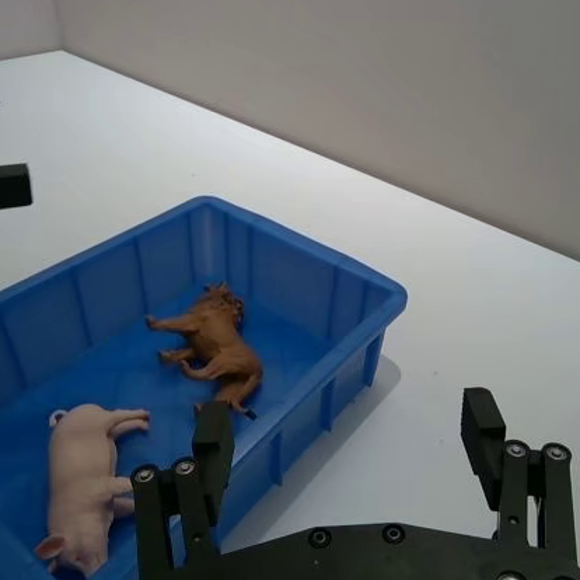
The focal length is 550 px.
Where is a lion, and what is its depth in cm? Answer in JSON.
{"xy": [219, 345], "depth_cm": 35.3}
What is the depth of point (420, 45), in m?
0.522
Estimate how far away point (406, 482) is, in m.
0.316
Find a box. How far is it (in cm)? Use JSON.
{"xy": [307, 248], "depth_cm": 37.1}
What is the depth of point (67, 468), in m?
0.273
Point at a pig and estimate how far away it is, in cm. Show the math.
Position in the image: (83, 481)
Endpoints: (81, 574), (100, 407)
Span in pixels = √((100 − 81)² + (574 − 407)²) = 168 px
Actual span ≈ 8.6 cm
Distance from the camera = focal length × actual span ÷ span in pixels = 550 × 8.6 ÷ 168 = 28.2 cm
